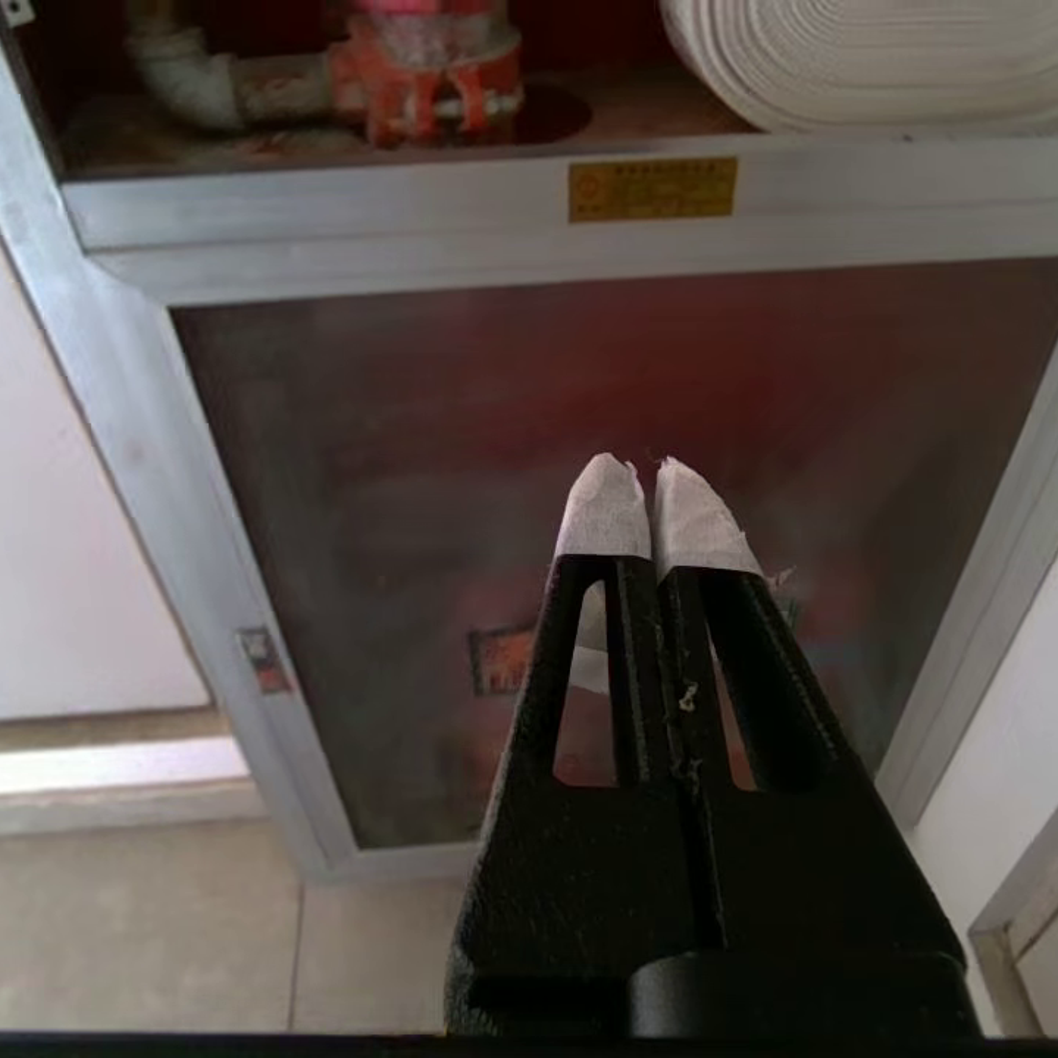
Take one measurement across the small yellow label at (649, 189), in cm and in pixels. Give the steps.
True size ≈ 9.0 cm
Edges: (569, 193), (734, 186)
Apparent size = √((734 − 569)² + (193 − 186)²) = 165 px
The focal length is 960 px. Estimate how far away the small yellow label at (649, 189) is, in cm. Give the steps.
Distance = focal length × true size ÷ apparent size = 960 × 9.0 ÷ 165 = 52.4 cm
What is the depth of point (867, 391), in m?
0.639
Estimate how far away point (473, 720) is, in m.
0.882
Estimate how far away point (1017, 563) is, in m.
0.778
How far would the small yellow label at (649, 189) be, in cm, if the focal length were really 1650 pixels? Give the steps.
Distance = focal length × true size ÷ apparent size = 1650 × 9.0 ÷ 165 = 90.0 cm
